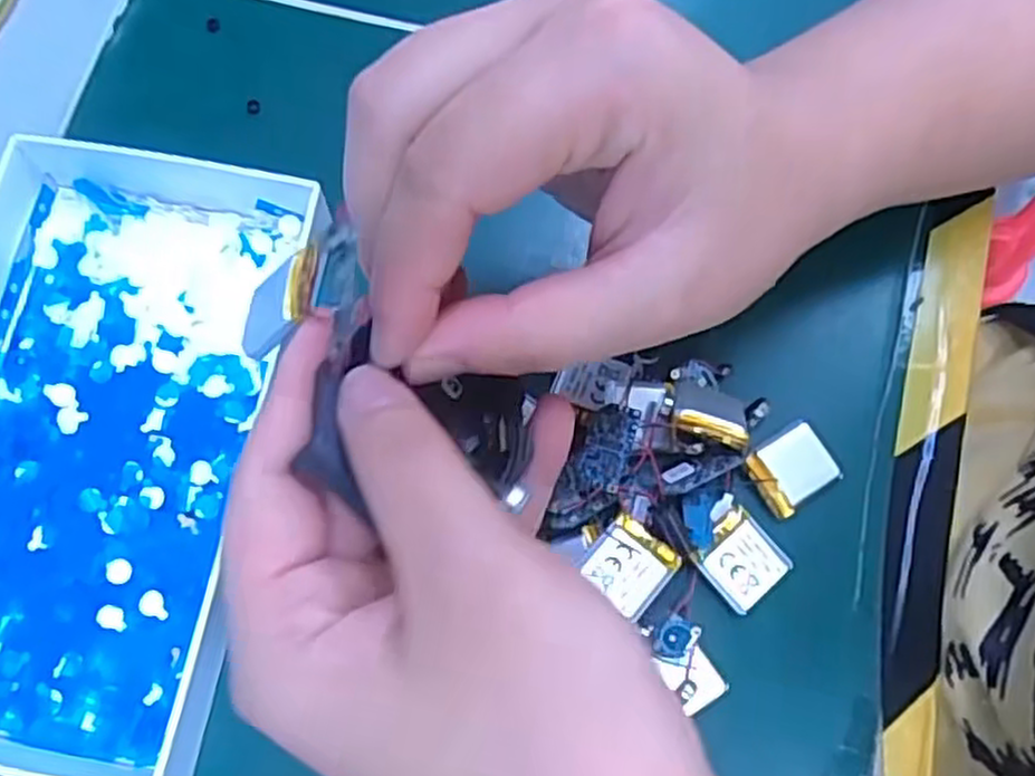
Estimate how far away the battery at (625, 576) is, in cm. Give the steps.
Edges: (595, 540), (660, 594)
Actual span ≈ 2.3 cm
Span in pixels = sqrt((660 - 595)^2 + (594 - 540)^2) = 85 px
Focal length ≈ 830 px
Distance from the camera = focal length * actual span / span in pixels = 830 * 2.3 / 85 = 22.5 cm
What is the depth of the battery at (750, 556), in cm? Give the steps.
Edges: (717, 526), (777, 585)
Actual span ≈ 2.4 cm
Span in pixels = sqrt((777 - 717)^2 + (585 - 526)^2) = 84 px
Distance from the camera = focal length * actual span / span in pixels = 830 * 2.4 / 84 = 23.7 cm
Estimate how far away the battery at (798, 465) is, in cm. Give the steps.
Edges: (759, 495), (828, 449)
Actual span ≈ 2.4 cm
Span in pixels = sqrt((828 - 759)^2 + (495 - 449)^2) = 83 px
Distance from the camera = focal length * actual span / span in pixels = 830 * 2.4 / 83 = 24.0 cm
